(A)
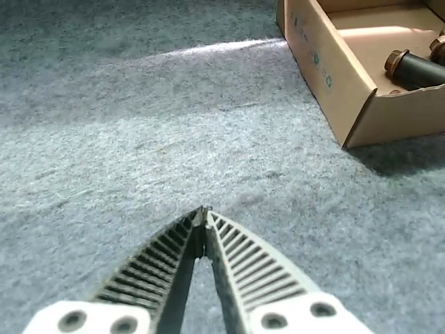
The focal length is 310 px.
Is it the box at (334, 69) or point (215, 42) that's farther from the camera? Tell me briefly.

Point (215, 42) is farther.

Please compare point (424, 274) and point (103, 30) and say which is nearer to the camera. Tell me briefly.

Point (424, 274), it seems.

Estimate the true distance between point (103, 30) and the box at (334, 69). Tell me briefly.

Straight line: 20.8 cm.

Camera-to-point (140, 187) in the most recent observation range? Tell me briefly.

I'd say 19.3 cm.

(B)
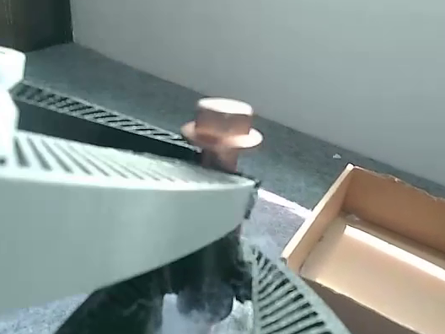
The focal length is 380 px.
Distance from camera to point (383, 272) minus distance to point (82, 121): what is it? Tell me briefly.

Roughly 20.1 cm.

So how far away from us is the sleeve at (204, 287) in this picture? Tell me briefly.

10.7 cm.

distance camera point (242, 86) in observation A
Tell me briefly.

Roughly 24.1 cm from the viewpoint.

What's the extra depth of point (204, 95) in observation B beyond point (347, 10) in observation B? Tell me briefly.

15.4 cm behind.

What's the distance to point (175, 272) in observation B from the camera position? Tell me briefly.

10.9 cm from the camera.

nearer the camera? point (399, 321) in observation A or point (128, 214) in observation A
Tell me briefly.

Point (399, 321) in observation A is in front.

